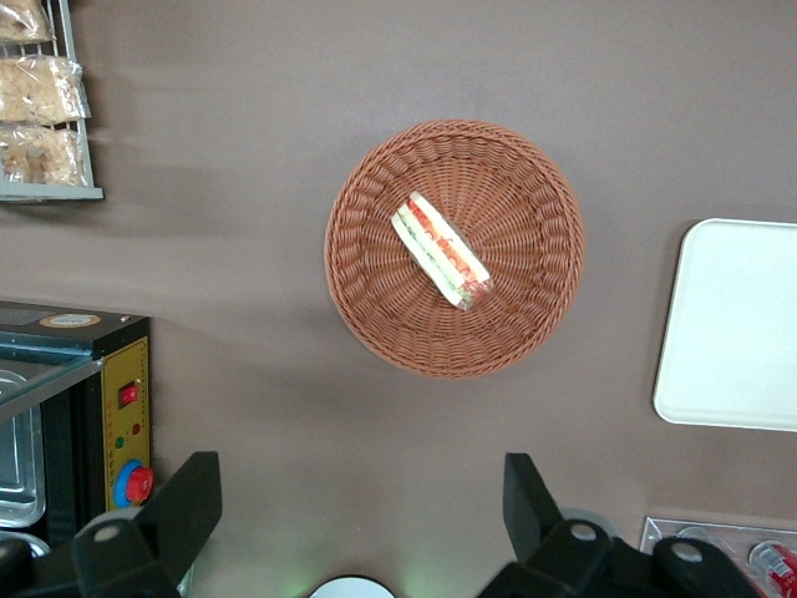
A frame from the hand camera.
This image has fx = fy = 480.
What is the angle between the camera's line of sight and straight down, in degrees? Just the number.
11
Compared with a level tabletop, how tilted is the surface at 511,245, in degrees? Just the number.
3
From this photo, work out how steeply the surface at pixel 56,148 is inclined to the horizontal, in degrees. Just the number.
4
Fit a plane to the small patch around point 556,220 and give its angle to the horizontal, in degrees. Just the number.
63
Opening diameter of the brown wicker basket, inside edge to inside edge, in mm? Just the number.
275
